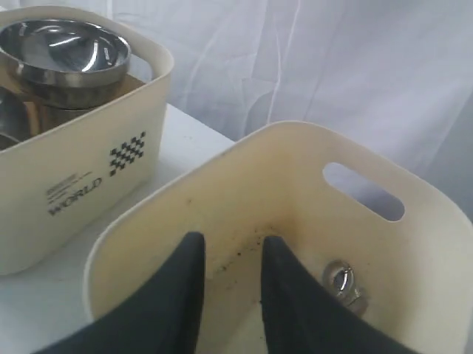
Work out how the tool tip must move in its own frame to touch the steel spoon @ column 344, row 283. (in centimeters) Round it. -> Go 11 cm right, 17 cm down and 20 cm forward.
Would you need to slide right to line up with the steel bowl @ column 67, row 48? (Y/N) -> N.
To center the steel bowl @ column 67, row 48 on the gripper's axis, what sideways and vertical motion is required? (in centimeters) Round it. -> The alignment correction needed for the steel bowl @ column 67, row 48 in the tool frame is 17 cm left and 5 cm up.
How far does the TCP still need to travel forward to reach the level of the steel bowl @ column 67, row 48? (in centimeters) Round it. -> That'd be 29 cm.
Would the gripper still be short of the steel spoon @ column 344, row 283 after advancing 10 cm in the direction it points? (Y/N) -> Y.
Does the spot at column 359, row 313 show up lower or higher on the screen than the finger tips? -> In the photo, the spot at column 359, row 313 appears lower than the finger tips.
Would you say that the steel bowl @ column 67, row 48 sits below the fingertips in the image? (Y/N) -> N.
